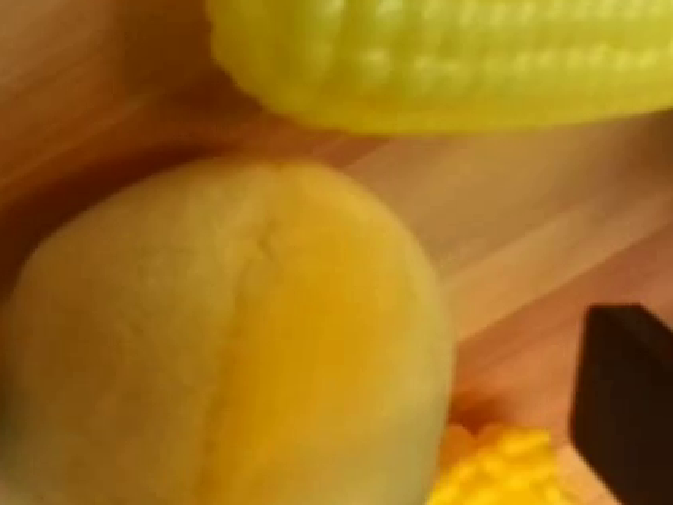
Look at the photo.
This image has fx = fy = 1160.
Operator: Need depth of the wooden countertop at x=57, y=37 from the camera. Use m. Number only.
Robot: 0.148
Operator: Please determine how far apart the wooden countertop at x=57, y=37 and pixel x=570, y=204 are. Use m. Number only.
Robot: 0.104
Operator: I want to know how far pixel x=308, y=434 is from the camera. Use m. Number only.
Robot: 0.147
Operator: In this picture, how far from the camera is pixel x=200, y=265 in m? Number only.
Robot: 0.146
Operator: Which is closer to the camera if you compare pixel x=570, y=204 and the roundish yellow toy at x=211, y=385?
Robot: roundish yellow toy at x=211, y=385
